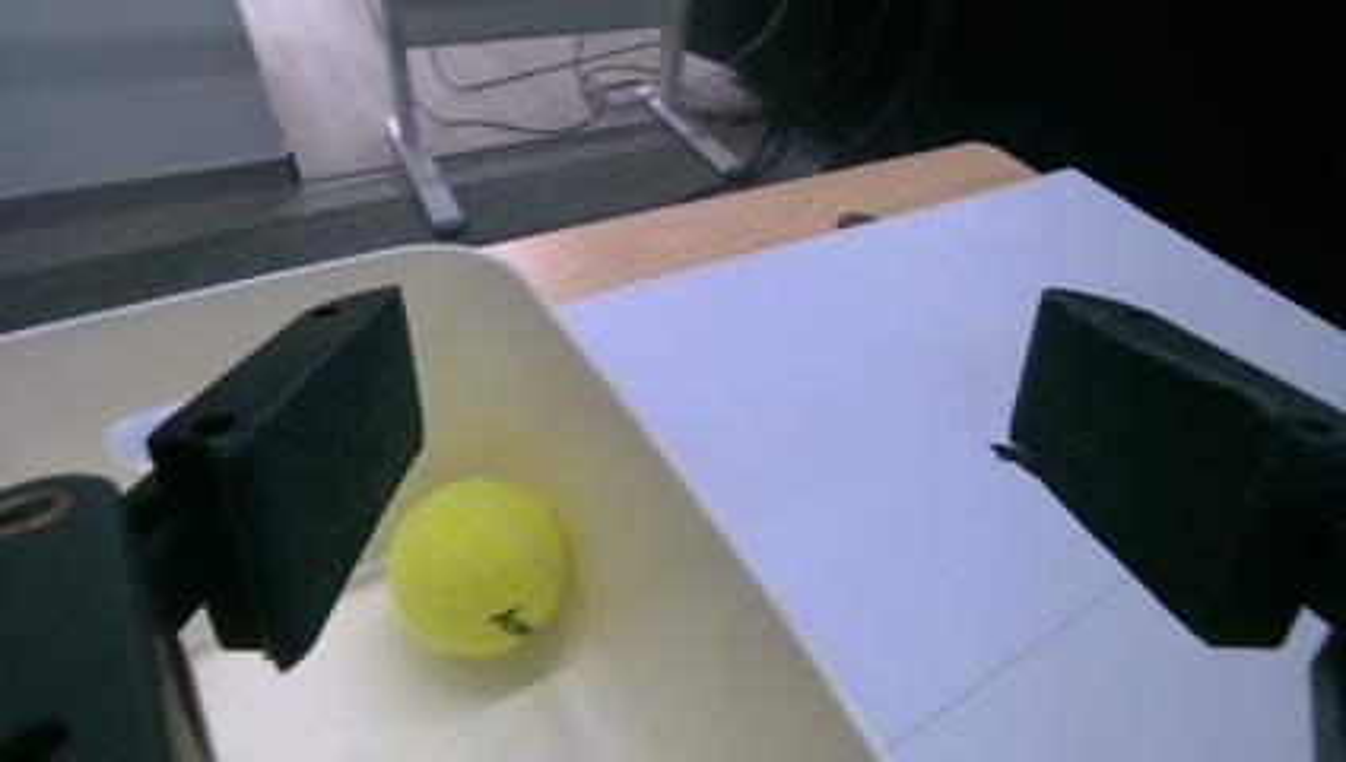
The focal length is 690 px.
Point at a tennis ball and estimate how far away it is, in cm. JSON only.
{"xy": [477, 566], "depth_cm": 24.3}
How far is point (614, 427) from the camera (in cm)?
19.8
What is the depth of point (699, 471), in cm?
35.7
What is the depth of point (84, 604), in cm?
4.8
